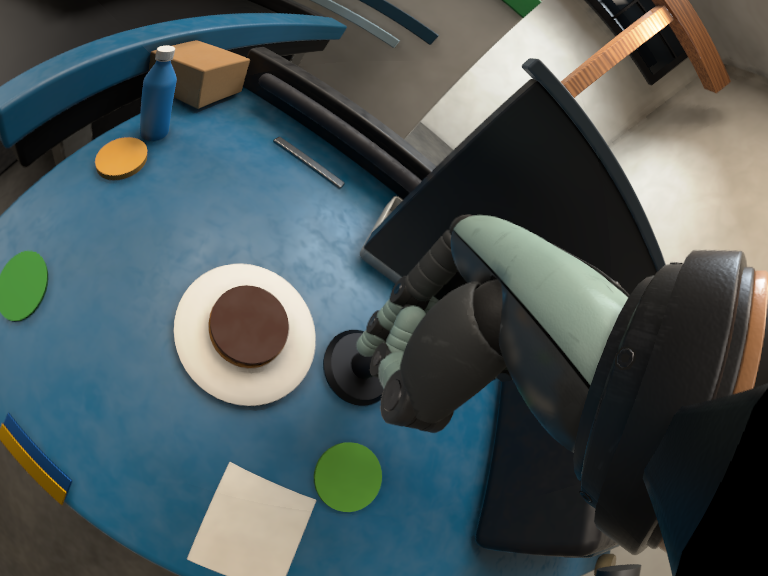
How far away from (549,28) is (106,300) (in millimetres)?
4361

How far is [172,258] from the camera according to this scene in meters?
0.35

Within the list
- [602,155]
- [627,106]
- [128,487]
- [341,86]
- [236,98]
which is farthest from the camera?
[627,106]

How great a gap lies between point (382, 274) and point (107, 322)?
0.49 metres

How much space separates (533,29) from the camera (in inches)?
85.50

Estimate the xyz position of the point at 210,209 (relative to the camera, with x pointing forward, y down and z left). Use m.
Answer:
(0.420, -0.134, 0.296)

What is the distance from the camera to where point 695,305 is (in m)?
0.02

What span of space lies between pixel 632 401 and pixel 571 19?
4.36m

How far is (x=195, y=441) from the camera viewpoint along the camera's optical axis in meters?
0.27

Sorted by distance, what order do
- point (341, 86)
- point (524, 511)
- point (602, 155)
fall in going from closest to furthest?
point (602, 155) < point (524, 511) < point (341, 86)

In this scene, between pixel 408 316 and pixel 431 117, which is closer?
pixel 408 316

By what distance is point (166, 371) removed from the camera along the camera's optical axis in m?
0.29

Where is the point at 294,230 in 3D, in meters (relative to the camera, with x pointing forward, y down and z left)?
(0.505, -0.105, 0.164)

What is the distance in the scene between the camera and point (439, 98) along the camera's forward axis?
55.93 inches

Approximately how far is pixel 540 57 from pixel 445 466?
13.686 feet

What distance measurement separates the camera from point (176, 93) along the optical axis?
44.0cm

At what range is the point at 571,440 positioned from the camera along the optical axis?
48mm

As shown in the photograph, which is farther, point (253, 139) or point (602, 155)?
point (253, 139)

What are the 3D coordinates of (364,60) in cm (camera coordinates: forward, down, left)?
(134.9, -135.3, 11.6)

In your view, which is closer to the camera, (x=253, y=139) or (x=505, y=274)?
(x=505, y=274)

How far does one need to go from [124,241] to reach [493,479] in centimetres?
77.6

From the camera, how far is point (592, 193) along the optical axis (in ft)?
0.49

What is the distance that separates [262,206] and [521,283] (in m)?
0.52
